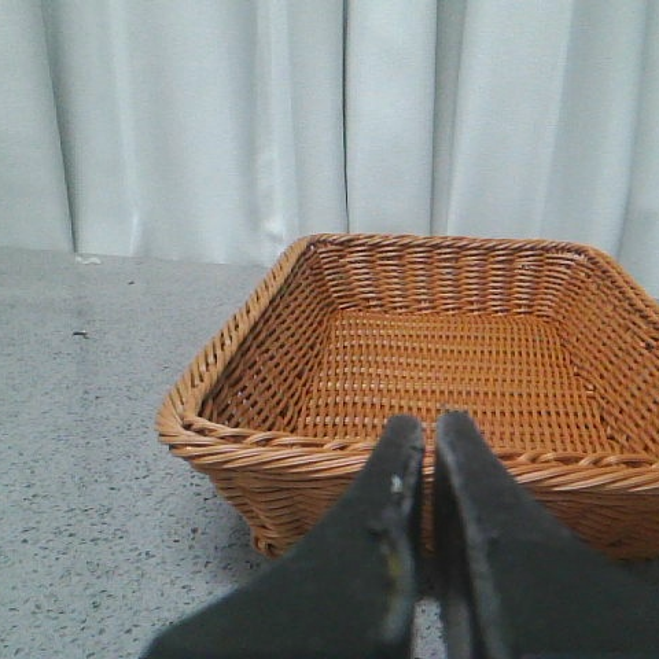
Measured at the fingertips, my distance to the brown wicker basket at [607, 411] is 28.6 cm.
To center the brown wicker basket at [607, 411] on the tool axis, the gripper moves 10.5 cm right and 11.9 cm down.
